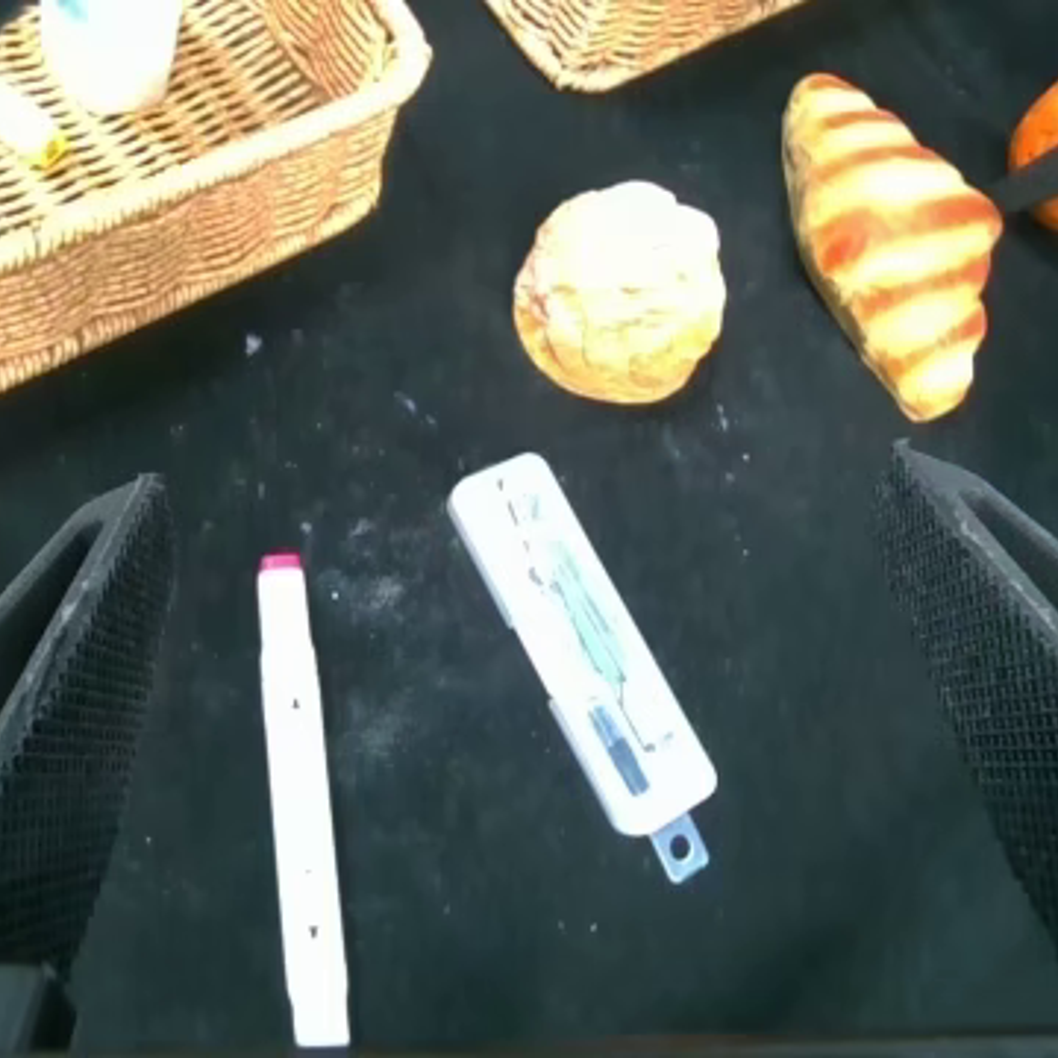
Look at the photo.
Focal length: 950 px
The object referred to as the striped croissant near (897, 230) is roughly 14 centimetres long.
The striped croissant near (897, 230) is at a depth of 37 centimetres.
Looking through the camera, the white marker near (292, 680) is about 28 centimetres away.
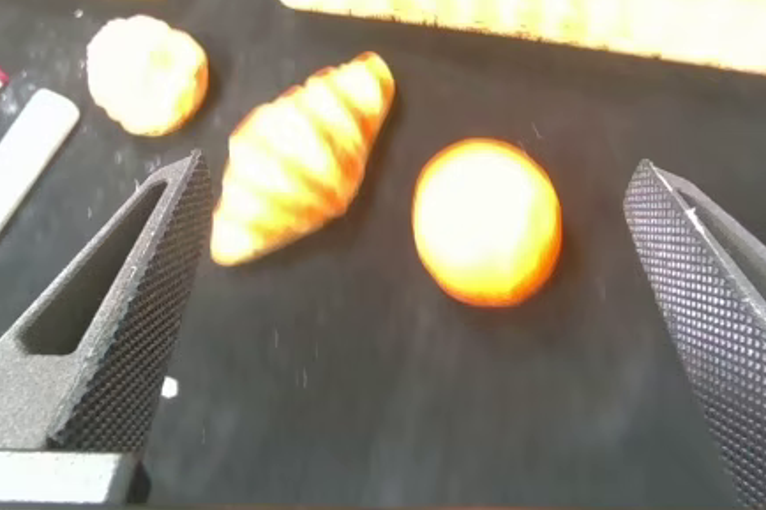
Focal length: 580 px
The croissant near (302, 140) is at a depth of 32 centimetres.
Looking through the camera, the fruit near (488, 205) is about 26 centimetres away.
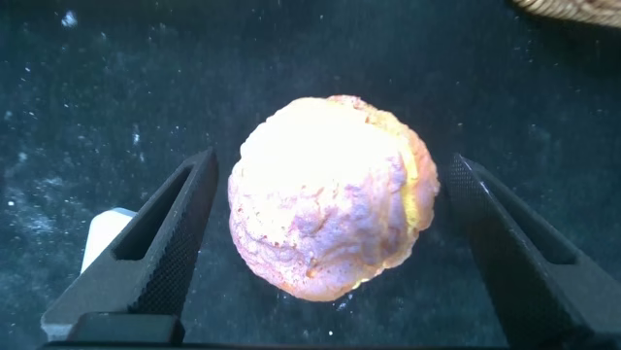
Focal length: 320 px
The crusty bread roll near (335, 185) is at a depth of 9 centimetres.
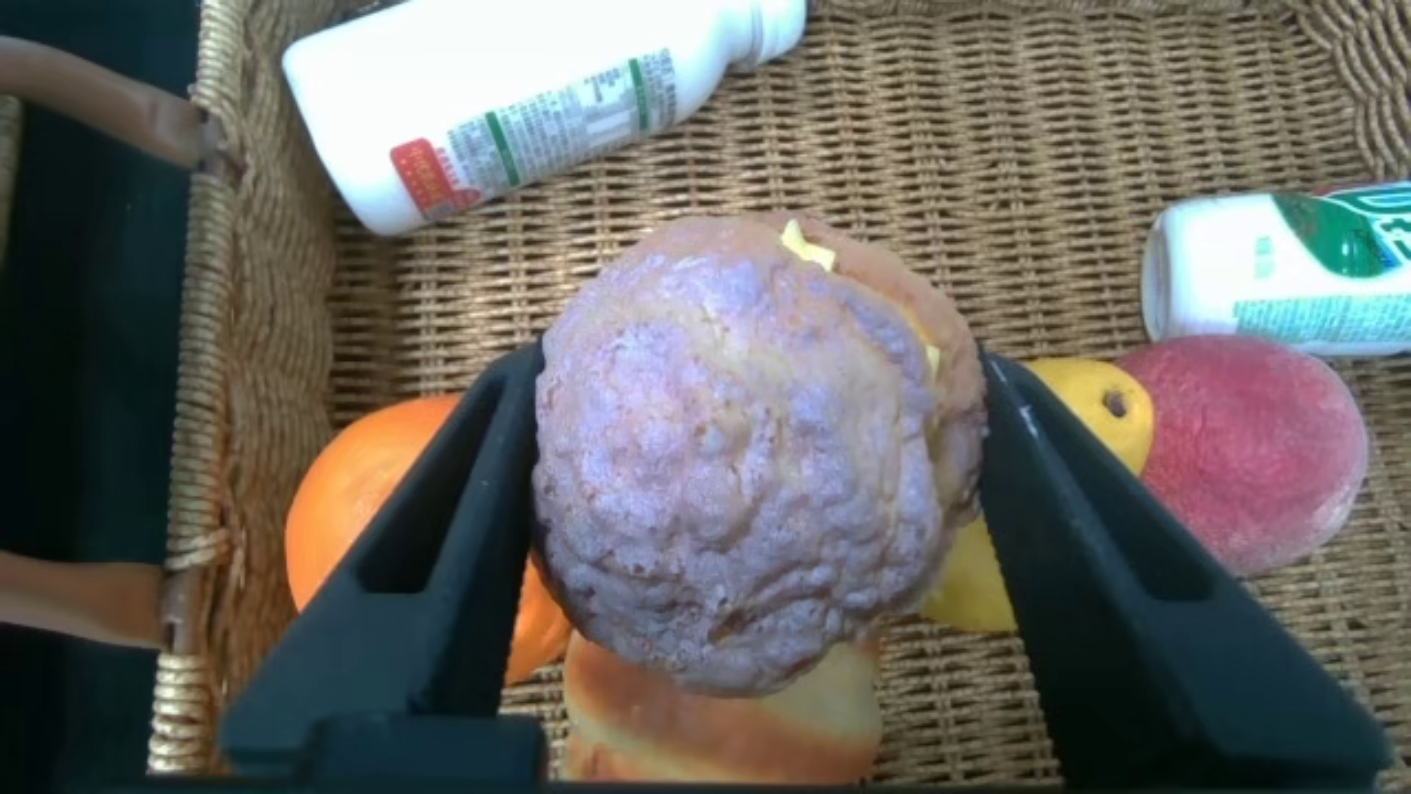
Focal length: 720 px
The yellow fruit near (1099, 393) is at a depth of 15 centimetres.
